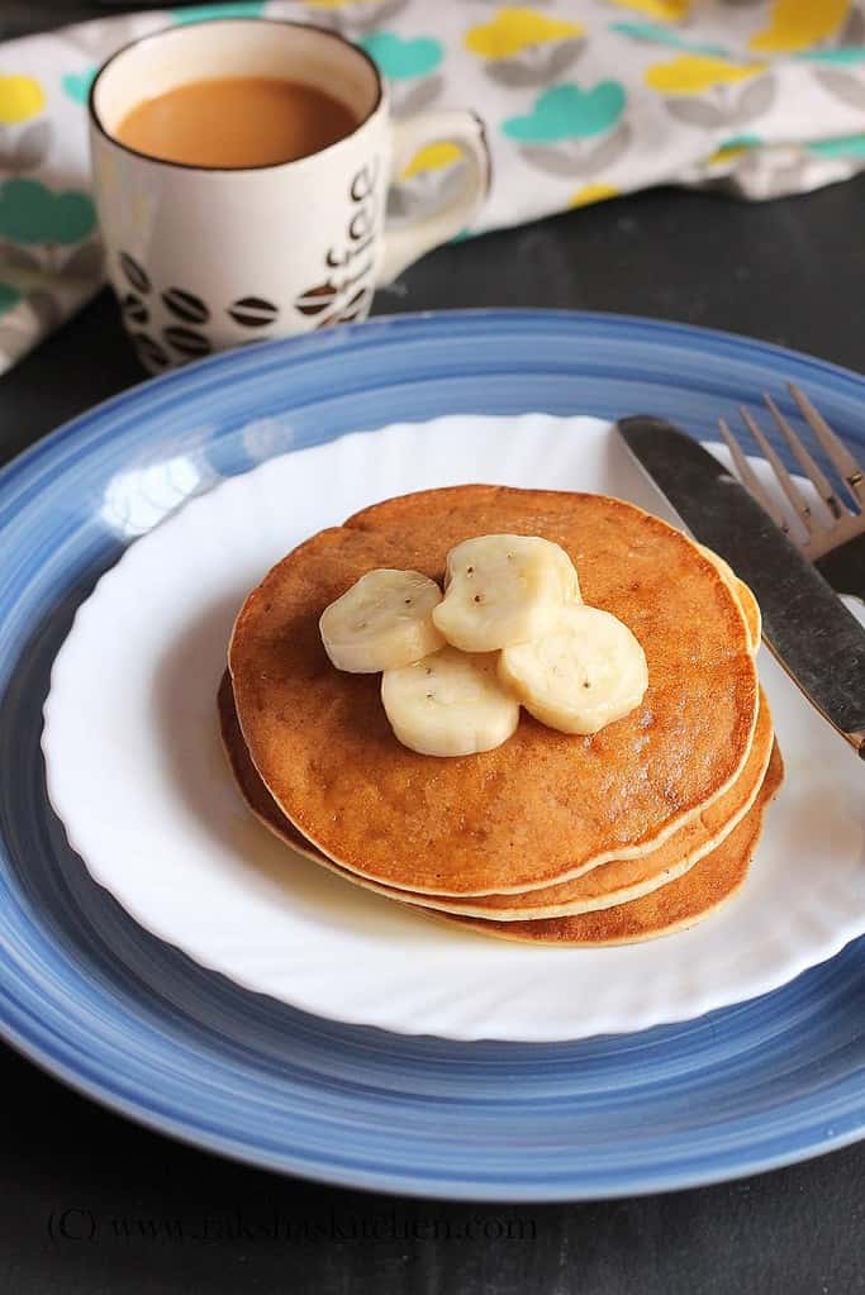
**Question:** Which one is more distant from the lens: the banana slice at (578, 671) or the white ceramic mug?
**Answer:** It's the white ceramic mug.

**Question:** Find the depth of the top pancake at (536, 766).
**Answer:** 53.7 cm, roughly.

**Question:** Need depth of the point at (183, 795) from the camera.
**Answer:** 56.4 cm, roughly.

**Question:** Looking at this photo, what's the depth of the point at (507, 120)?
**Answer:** Roughly 81.7 cm.

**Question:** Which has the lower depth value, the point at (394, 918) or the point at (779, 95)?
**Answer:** Should be the point at (394, 918).

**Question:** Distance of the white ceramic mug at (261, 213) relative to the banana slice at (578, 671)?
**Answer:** It comes to 21.0 cm.

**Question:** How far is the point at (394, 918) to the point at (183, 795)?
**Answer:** Approximately 6.1 cm.

